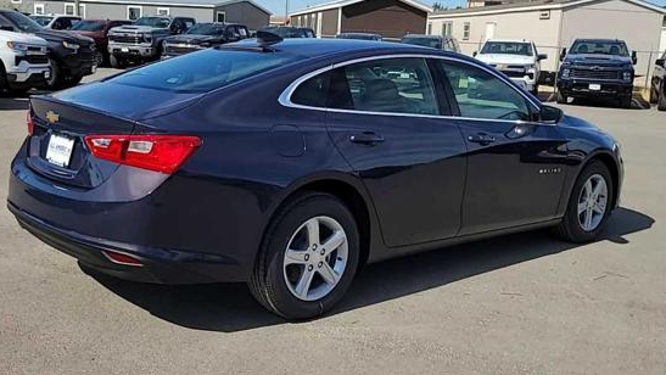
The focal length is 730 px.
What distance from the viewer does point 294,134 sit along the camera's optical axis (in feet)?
13.0

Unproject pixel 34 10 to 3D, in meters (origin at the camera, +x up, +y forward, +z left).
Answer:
(13.08, 53.42, 22.02)

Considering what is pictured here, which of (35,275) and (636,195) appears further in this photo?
(636,195)

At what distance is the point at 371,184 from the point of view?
4.31m

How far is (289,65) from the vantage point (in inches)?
169

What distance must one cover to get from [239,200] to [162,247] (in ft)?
1.48

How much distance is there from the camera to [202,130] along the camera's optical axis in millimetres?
3676

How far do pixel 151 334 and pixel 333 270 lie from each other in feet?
3.55

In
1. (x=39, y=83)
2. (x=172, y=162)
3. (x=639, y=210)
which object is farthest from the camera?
(x=39, y=83)

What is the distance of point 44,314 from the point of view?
4.04m

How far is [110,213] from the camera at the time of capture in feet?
11.8

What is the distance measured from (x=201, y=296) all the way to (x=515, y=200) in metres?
2.37

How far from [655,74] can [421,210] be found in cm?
2003

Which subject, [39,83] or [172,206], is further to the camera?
[39,83]

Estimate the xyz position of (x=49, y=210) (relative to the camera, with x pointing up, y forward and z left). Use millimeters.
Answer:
(-119, 3839, 1500)

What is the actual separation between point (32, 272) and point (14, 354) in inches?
47.5

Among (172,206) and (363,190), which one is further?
(363,190)

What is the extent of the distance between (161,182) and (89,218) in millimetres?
442

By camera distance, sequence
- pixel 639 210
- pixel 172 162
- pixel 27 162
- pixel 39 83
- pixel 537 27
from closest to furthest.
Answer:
1. pixel 172 162
2. pixel 27 162
3. pixel 639 210
4. pixel 39 83
5. pixel 537 27

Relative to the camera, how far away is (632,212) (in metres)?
7.51

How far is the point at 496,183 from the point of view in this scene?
16.8 feet

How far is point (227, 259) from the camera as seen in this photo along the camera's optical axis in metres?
3.75

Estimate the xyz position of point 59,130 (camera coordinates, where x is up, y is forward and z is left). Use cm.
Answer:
(31, 398, 150)
